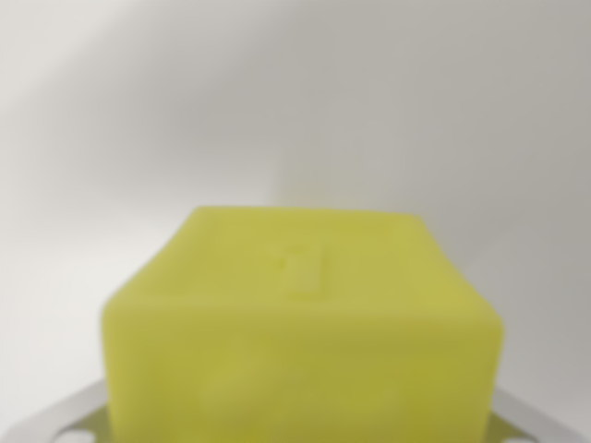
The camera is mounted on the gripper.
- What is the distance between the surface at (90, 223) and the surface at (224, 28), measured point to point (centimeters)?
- Approximately 8 cm.
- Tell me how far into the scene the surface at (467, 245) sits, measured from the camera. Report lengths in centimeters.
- 16 cm from the camera.
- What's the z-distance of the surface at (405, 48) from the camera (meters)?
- 0.14 m from the camera.
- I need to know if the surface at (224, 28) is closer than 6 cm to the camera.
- no
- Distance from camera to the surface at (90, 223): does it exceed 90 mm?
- yes
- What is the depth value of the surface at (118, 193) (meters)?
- That's 0.15 m.
